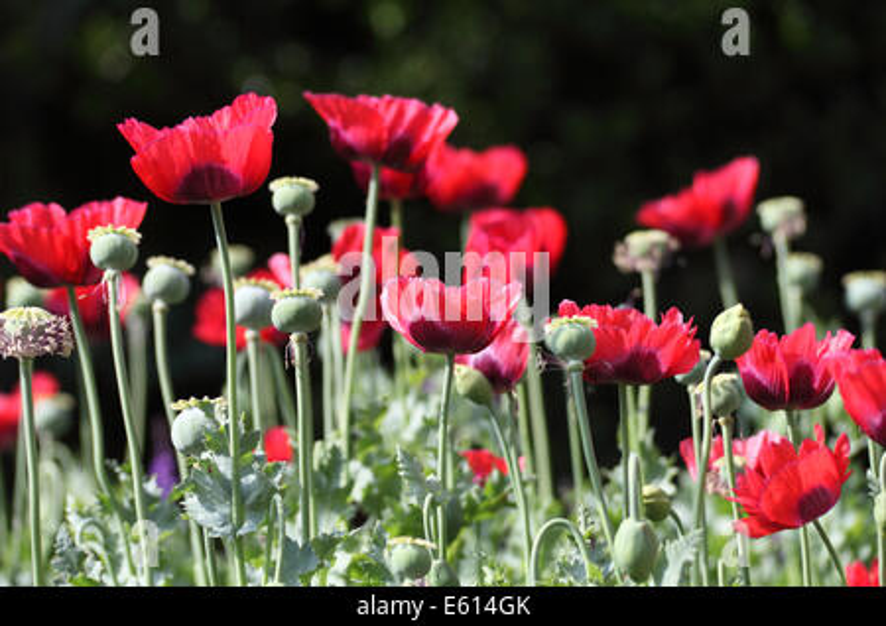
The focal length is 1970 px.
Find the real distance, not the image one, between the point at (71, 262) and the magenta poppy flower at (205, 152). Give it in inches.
5.5 in
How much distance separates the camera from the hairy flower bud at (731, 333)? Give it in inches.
44.1 in
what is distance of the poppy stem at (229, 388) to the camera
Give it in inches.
44.3 in
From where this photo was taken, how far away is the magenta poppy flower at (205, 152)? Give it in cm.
114.9 cm
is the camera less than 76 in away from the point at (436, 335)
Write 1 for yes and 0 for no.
1
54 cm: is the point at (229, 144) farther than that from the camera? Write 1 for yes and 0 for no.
1
